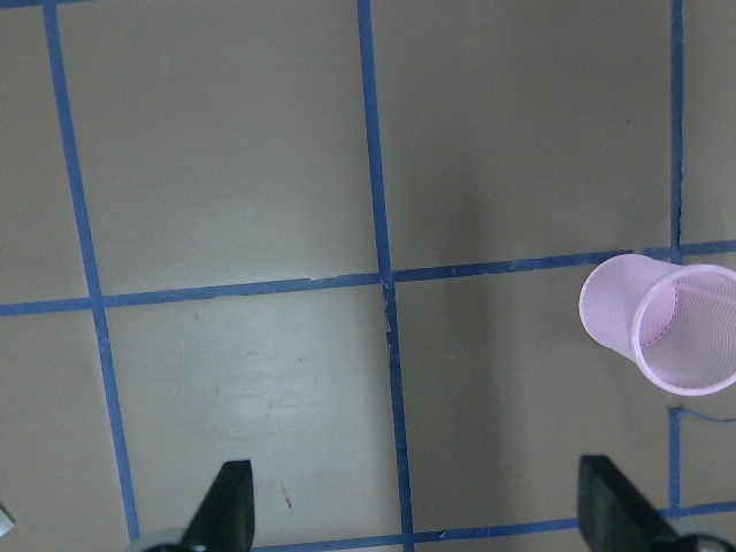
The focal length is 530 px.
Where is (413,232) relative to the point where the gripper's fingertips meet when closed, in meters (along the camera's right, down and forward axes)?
(0.022, -0.095, 0.278)

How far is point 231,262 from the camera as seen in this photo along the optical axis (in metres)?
0.438

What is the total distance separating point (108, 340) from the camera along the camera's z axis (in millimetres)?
449

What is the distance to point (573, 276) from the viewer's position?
17.69 inches

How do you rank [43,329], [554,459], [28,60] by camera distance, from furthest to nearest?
[554,459], [43,329], [28,60]

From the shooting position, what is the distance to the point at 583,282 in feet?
1.477

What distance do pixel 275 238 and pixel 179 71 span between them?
14.5 centimetres

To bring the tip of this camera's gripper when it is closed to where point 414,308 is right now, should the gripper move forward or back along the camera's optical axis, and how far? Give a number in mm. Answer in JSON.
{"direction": "forward", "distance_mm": 292}

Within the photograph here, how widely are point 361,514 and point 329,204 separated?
287 mm

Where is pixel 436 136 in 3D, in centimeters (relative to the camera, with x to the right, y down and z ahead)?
(5.2, -11.2, 42.2)

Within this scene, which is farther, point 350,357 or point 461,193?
point 350,357

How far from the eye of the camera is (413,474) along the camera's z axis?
48.6 cm

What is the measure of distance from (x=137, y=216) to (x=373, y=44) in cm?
23.0

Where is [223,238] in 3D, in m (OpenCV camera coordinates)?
(-0.120, -0.032, 0.434)

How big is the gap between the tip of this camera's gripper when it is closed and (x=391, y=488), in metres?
0.355

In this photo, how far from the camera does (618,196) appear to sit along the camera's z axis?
436 mm

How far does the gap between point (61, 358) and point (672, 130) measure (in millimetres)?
537

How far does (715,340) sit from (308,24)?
0.369m

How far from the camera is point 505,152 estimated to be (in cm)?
42.6

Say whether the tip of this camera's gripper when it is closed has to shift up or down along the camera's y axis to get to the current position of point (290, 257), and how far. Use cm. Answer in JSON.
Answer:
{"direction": "up", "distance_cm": 7.5}

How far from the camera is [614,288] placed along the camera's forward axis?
0.393m

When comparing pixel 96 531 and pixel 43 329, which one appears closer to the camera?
pixel 43 329

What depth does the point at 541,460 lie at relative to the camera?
48.8cm

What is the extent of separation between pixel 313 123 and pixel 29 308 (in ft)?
0.920

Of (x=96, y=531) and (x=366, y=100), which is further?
(x=96, y=531)

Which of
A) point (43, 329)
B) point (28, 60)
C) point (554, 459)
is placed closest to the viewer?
point (28, 60)

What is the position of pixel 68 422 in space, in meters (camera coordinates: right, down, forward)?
(-0.264, 0.126, 0.464)
